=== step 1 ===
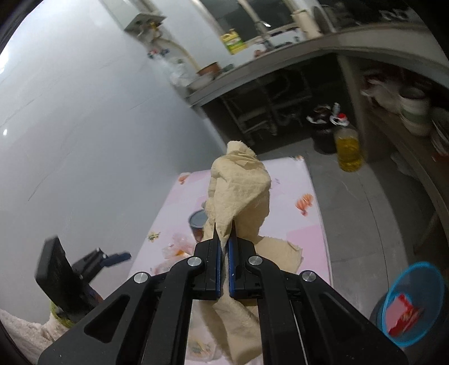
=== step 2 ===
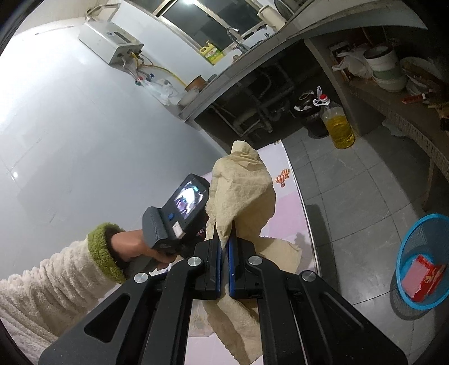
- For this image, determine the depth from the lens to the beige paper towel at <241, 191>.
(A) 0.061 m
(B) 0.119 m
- B
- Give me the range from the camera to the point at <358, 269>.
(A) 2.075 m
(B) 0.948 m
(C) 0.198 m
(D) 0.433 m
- D
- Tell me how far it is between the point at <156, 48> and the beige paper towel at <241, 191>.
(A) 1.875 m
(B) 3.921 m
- A
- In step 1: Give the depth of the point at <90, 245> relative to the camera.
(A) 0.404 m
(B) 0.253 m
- A
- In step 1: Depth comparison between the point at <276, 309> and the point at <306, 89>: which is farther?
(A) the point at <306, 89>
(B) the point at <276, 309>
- A
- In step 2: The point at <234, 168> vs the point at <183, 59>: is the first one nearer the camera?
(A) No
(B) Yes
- B
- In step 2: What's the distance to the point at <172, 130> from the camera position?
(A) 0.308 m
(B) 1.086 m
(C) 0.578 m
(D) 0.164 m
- B
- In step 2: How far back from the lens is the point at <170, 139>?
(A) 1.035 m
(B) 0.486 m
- A
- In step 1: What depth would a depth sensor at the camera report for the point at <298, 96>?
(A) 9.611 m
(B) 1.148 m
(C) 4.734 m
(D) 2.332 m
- B
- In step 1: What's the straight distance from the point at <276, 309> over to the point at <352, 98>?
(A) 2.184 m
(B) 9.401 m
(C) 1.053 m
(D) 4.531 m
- C
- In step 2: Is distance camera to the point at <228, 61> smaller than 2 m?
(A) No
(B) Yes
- B
